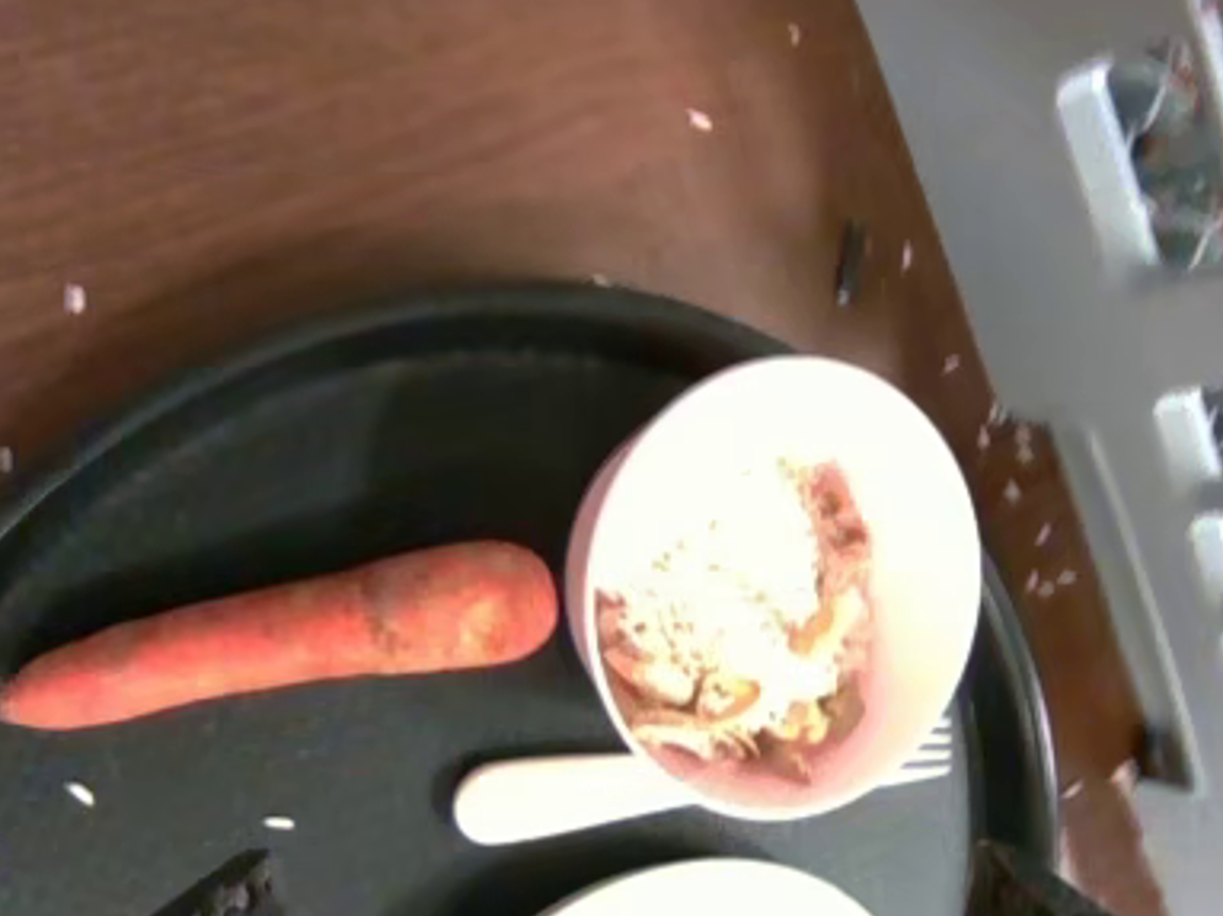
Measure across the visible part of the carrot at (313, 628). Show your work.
Physical span ≈ 12.3 cm
Opposite edges: (17, 674), (554, 592)
Span in pixels = √((554 − 17)² + (674 − 592)²) = 543 px
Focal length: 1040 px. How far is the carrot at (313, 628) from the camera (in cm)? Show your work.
Depth = focal length × physical span / span in pixels = 1040 × 12.3 / 543 = 23.6 cm
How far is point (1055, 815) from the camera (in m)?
0.36
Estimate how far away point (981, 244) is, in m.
0.34
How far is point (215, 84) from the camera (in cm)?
25.5
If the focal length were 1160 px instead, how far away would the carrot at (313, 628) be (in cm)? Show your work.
Depth = focal length × physical span / span in pixels = 1160 × 12.3 / 543 = 26.3 cm
